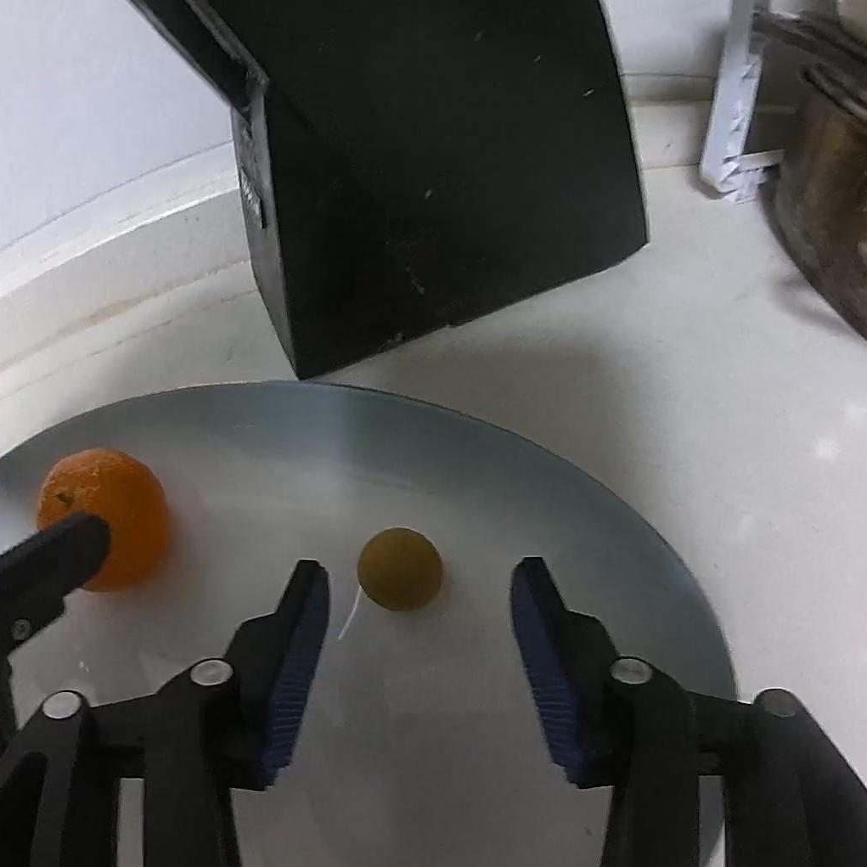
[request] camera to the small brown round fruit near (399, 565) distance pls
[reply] 13.6 centimetres
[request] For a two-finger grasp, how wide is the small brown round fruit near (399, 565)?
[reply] 2.3 centimetres
